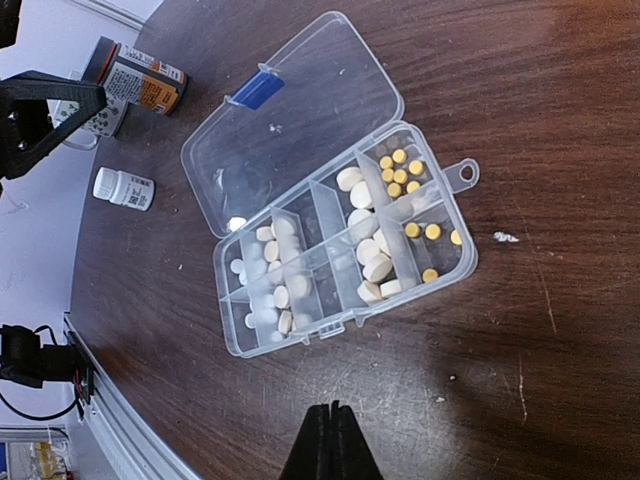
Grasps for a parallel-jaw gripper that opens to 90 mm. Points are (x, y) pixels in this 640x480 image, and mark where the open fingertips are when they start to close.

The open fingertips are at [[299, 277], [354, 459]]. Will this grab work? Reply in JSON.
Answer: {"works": false, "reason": "finger_hits_object"}

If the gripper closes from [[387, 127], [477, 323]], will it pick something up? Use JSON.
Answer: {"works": false, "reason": "off_balance"}

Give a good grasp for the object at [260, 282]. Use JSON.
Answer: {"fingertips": [[297, 179], [342, 356]]}

